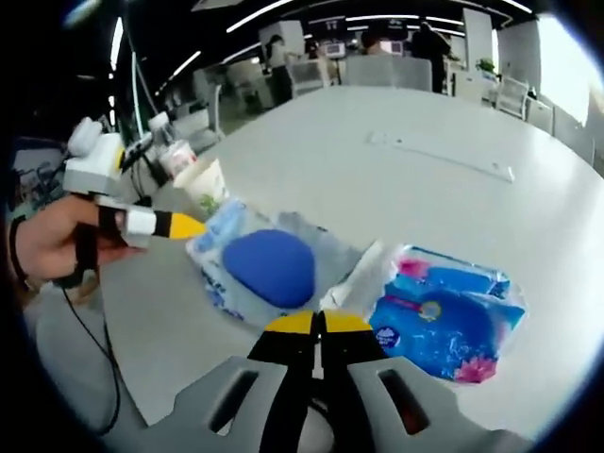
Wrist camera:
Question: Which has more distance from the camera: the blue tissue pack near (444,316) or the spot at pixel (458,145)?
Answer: The spot at pixel (458,145) is the more distant one.

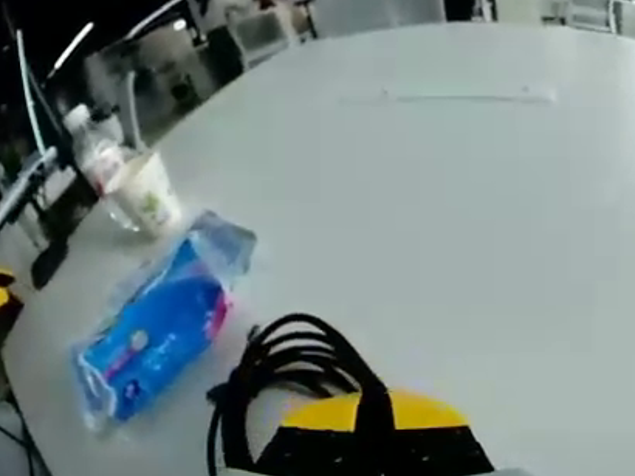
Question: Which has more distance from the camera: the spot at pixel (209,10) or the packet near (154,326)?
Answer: The spot at pixel (209,10) is the more distant one.

